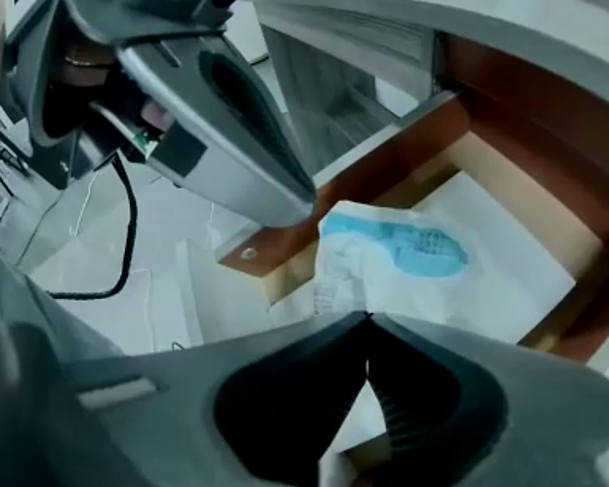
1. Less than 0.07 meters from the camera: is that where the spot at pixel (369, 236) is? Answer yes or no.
no
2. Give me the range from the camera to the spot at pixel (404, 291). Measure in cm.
12.1 centimeters
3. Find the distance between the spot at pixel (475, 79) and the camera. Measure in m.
0.105 meters
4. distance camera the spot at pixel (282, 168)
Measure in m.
0.106 meters
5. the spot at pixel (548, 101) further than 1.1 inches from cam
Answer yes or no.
yes
